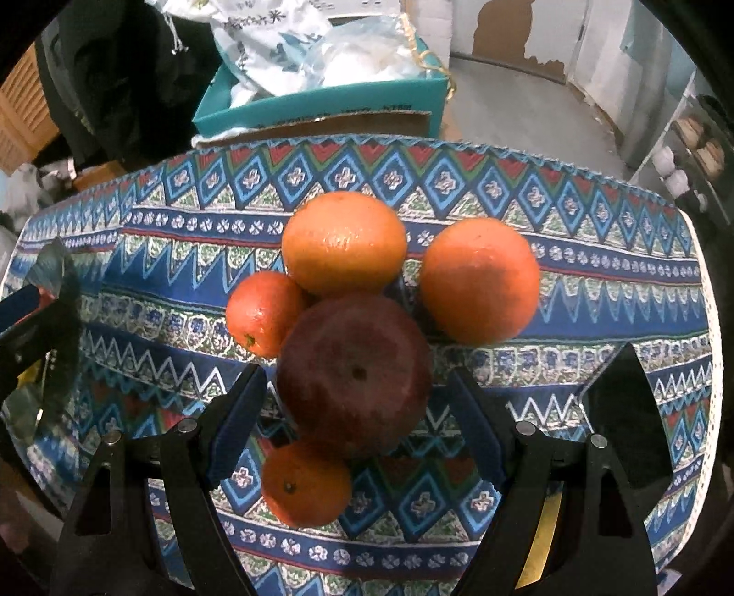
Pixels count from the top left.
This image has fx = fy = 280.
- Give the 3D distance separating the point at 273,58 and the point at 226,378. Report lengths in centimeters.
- 43.3 cm
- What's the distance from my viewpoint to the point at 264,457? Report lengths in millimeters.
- 141 mm
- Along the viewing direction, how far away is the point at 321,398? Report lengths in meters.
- 0.100 m
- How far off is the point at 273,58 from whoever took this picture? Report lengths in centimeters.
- 29.9 cm
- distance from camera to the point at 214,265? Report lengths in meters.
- 0.180 m
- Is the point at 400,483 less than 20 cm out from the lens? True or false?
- true
